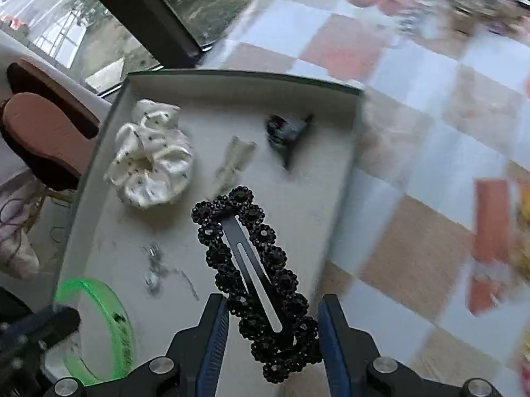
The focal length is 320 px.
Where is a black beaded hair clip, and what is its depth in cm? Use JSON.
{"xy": [284, 352], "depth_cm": 11.8}
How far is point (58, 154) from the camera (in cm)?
43.4
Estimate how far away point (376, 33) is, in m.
0.240
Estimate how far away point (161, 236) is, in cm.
24.8
